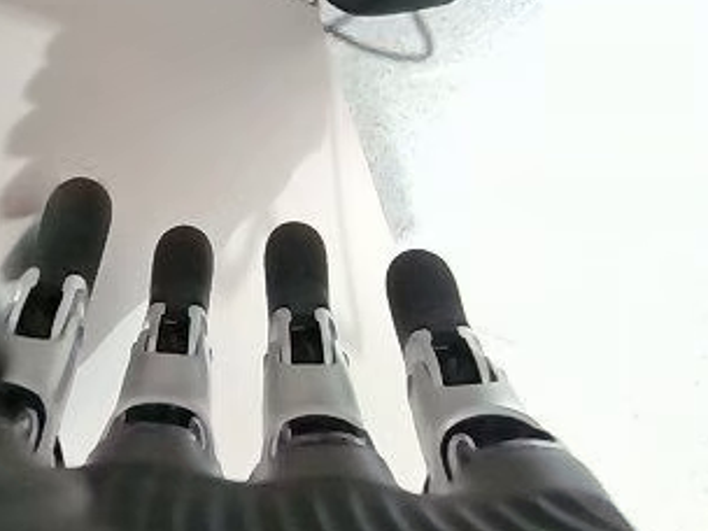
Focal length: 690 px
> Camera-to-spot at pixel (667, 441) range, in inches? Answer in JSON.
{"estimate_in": 23.2}
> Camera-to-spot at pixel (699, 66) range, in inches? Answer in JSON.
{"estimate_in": 20.6}
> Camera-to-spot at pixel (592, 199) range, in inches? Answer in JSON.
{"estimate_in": 21.8}
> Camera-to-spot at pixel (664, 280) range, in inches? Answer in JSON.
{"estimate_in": 22.1}
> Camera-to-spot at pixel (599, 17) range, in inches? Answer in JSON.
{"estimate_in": 20.6}
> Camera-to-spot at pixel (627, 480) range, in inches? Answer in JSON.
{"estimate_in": 23.7}
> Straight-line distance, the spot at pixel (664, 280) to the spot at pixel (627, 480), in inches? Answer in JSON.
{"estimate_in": 6.4}
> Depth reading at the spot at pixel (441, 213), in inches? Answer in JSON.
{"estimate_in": 22.4}
